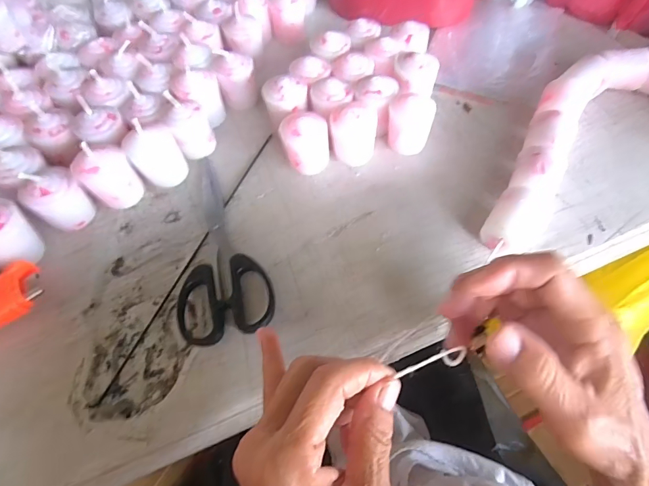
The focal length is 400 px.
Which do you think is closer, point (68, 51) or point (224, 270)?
point (224, 270)

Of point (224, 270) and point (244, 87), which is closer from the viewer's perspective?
point (224, 270)

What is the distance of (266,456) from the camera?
0.557 feet

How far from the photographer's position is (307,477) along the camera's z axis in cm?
16.5

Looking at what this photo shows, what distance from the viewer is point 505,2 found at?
1.579 feet

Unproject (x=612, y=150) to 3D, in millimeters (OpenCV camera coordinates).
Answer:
(264, -85, 347)

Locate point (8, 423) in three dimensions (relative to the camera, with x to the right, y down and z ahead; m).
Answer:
(-0.195, 0.113, 0.265)

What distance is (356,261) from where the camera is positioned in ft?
1.011

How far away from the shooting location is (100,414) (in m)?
0.271

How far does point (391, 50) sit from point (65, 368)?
1.215 ft

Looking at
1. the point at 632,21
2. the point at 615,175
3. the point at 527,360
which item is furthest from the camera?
the point at 632,21

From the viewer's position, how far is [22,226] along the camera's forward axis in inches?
12.34

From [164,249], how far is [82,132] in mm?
121

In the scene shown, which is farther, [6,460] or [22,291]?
[22,291]

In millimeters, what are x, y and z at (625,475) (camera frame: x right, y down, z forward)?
(147, 113, 183)

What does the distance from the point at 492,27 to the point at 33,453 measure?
1.905 ft

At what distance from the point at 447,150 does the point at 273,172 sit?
16.0 cm

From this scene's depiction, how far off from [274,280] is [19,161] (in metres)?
0.219

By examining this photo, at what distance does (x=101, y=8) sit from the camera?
43.6 cm

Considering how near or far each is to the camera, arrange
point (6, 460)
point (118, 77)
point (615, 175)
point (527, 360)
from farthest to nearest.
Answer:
point (118, 77), point (615, 175), point (6, 460), point (527, 360)

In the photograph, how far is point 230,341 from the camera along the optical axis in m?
0.284

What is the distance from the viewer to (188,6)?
43.8cm

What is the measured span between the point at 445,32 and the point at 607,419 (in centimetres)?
43.0
